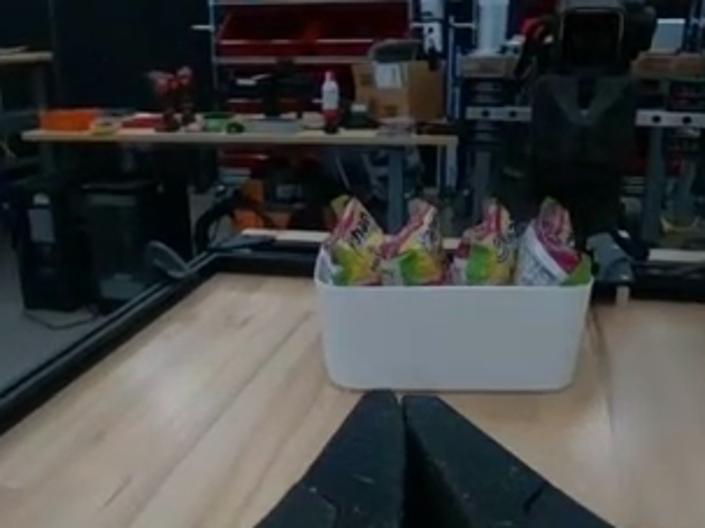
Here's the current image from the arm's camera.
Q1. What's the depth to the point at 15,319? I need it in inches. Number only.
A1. 122

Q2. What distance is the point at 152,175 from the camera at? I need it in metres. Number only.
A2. 3.23

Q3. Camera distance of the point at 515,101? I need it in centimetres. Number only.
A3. 58

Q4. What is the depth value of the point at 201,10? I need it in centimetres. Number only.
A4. 427

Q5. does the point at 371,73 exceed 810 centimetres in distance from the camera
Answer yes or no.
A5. No.

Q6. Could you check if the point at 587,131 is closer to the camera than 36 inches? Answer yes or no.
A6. Yes.

